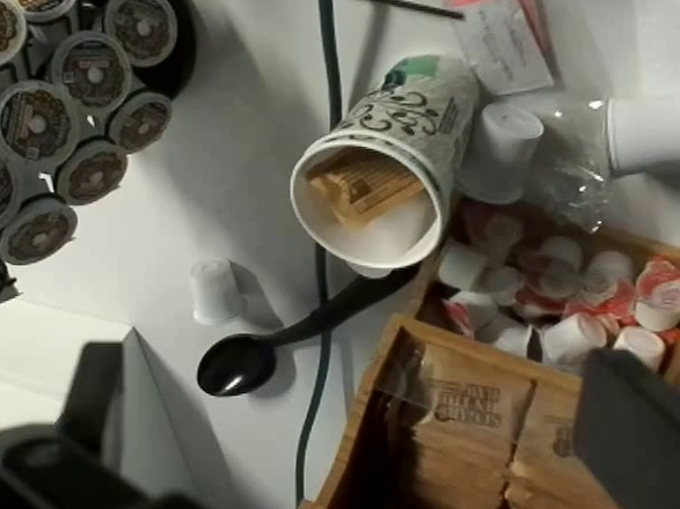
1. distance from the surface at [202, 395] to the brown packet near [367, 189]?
491 mm.
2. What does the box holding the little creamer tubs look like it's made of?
Wood
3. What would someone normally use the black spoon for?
It is normally used for stirring, scooping or eating food and drinks.
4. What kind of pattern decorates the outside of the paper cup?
Dark swirls
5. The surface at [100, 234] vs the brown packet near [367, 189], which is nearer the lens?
The brown packet near [367, 189].
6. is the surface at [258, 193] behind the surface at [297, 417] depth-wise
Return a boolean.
False
